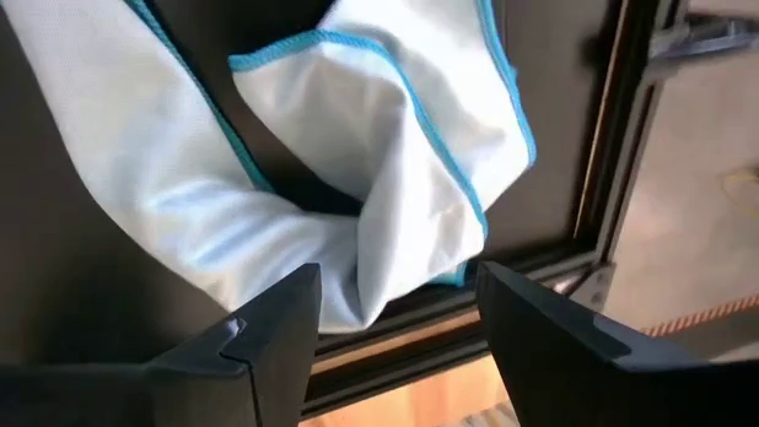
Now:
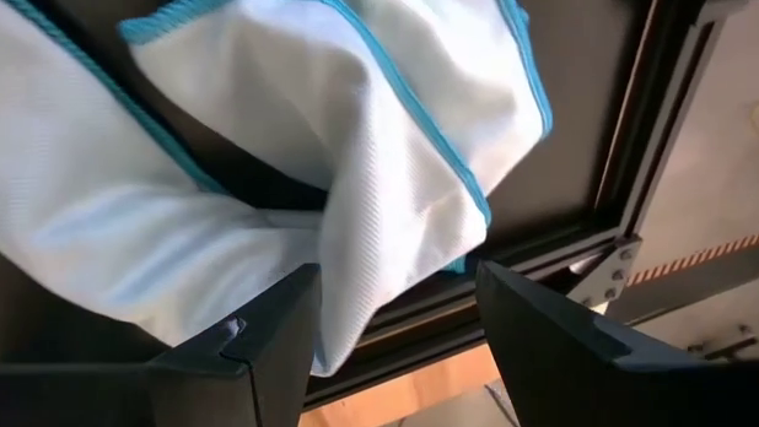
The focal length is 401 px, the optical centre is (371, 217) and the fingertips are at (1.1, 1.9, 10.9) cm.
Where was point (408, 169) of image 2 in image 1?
[425, 182]
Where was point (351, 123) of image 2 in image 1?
[388, 138]
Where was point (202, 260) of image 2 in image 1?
[259, 241]
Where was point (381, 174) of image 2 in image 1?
[407, 180]
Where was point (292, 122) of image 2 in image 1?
[344, 135]
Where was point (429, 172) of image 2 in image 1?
[440, 185]
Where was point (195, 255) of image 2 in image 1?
[255, 237]
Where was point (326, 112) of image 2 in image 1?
[371, 129]
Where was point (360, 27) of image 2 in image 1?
[398, 70]
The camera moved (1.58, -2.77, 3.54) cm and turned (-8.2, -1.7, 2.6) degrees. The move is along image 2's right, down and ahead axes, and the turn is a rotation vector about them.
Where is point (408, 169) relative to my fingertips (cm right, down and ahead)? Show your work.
Same point in image 1: (425, 182)
Lens distortion: small
With the camera's turn undone = (425, 182) rotated by (8.2, 1.7, -2.6) degrees = (436, 120)
Shift in y = 120 - 169 = -49 px
Pixels from centre = 120 - 217 = -97 px
Depth = (focal length · move down - pixels from centre · move ahead) / shift = (401 · (-2.77) - (-97) · 3.54) / (-49) = (-1110.77 - (-343.38)) / (-49) = -767.39 / (-49) = 15.7 cm
Right of the camera = (x - centre x) · depth / focal length = (408 - 371) · 15.7 / 401 = 1.4 cm
Down from the camera = (y - centre y) · depth / focal length = (169 - 217) · 15.7 / 401 = -1.9 cm
From the fingertips = (right, down, depth) - fingertips = (1.4, -1.9, 15.7) - (1.1, 1.9, 10.9) = (0.3, -3.8, 4.8) cm
Between the fingers? no
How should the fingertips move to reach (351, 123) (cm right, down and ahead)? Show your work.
Same point in image 1: (388, 138)
Lens distortion: small
With the camera's turn undone = (388, 138) rotated by (8.2, 1.7, -2.6) degrees = (396, 75)
Shift in y = 75 - 123 = -48 px
Pixels from centre = 75 - 217 = -142 px
Depth = (focal length · move down - pixels from centre · move ahead) / shift = (401 · (-2.77) - (-142) · 3.54) / (-48) = (-1110.77 - (-502.68)) / (-48) = -608.09 / (-48) = 12.7 cm
Right of the camera = (x - centre x) · depth / focal length = (351 - 371) · 12.7 / 401 = -0.6 cm
Down from the camera = (y - centre y) · depth / focal length = (123 - 217) · 12.7 / 401 = -3.0 cm
From the fingertips = (right, down, depth) - fingertips = (-0.6, -3.0, 12.7) - (1.1, 1.9, 10.9) = (-1.7, -4.9, 1.8) cm
Between the fingers? no
